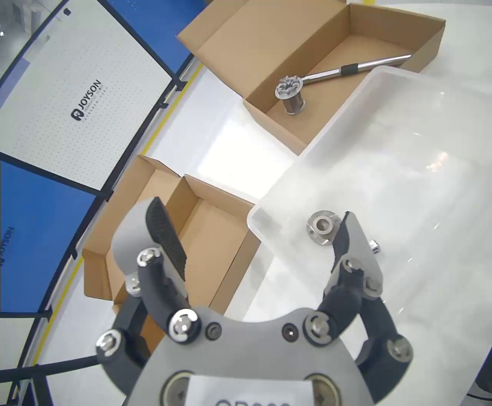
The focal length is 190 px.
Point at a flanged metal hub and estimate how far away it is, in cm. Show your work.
Position in the image: (322, 226)
Endpoints: (314, 242), (329, 211)
Size in the image = √((329 - 314)² + (242 - 211)²) = 34 px
Real size ≈ 5.4 cm
Depth = focal length × real size / size in the image = 190 × 5.4 / 34 = 30.2 cm
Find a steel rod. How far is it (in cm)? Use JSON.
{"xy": [356, 70], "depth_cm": 34.7}
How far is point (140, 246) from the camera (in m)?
0.09
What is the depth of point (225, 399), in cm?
4.5
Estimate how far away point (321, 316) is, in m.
0.06
